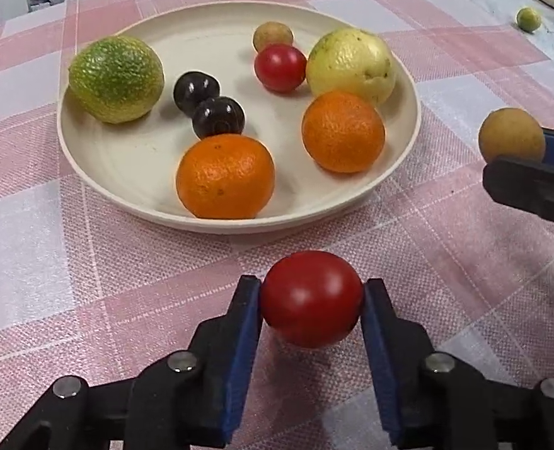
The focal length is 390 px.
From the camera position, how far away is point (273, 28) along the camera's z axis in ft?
0.73

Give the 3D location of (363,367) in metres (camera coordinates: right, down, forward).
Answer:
(0.031, 0.053, 0.134)

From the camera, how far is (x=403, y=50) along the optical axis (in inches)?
10.50

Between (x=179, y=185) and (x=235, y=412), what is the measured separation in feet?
0.31

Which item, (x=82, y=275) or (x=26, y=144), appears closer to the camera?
(x=82, y=275)

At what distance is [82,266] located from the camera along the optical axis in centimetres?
15.1

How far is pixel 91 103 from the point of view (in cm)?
17.2

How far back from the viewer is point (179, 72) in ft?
0.73

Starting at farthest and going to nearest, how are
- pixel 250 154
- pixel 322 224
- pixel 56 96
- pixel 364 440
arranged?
pixel 56 96
pixel 322 224
pixel 250 154
pixel 364 440

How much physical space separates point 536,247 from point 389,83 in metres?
0.12

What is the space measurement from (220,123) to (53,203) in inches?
3.65

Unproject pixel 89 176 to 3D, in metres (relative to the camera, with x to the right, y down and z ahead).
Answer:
(-0.082, -0.019, 0.154)

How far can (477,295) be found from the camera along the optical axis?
15.1 centimetres

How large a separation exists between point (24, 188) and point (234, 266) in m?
0.12

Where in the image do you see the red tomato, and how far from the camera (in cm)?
(312, 307), 11.0 cm

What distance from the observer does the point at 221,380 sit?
7.8cm

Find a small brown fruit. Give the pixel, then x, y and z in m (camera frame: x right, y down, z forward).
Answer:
(272,34), at (-0.004, -0.118, 0.222)

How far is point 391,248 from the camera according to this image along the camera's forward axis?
0.540 feet

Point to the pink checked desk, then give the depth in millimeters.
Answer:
(5,246), 153 millimeters

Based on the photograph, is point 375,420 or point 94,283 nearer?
point 375,420
